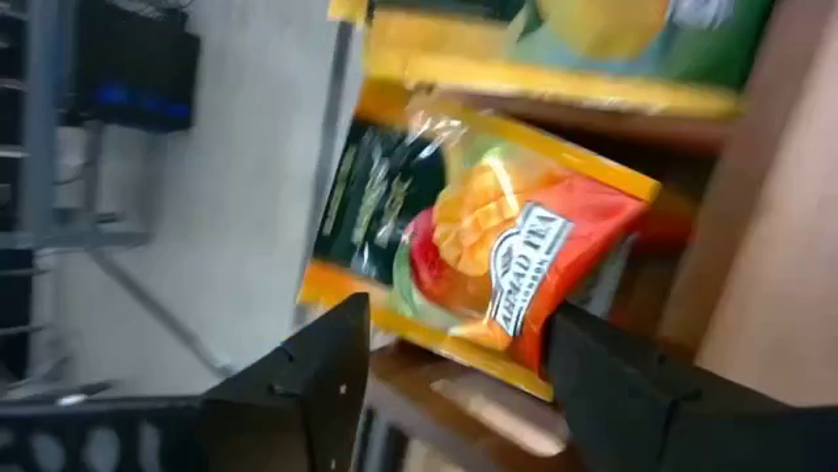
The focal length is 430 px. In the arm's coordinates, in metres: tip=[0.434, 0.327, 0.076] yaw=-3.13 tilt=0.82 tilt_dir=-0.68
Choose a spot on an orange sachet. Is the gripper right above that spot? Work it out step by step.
Orange sachet: at (525, 256)
Going straight down, the gripper lands at: (471, 313)
Gap right in the picture ≈ 0.016 m
Gap up in the picture ≈ 0.015 m
Picture right, in the arm's axes = (cos(yaw), sin(yaw)) = (cos(-3.13), sin(-3.13)) = (-1.000, -0.012)
Picture up, in the arm's axes = (-sin(yaw), cos(yaw)) = (0.012, -1.000)
Move = gap right · picture right + gap up · picture up = 0.016 · (-1.000, -0.012) + 0.015 · (0.012, -1.000) = (-0.016, -0.015) m
Goal = tip + move = (0.434, 0.327) + (-0.016, -0.015) = (0.418, 0.312) m
Length of the move = √((-0.016)² + (-0.015)²) = 0.022 m
Lined up (within 0.02 m)? 0.022 ≥ 0.02, so no
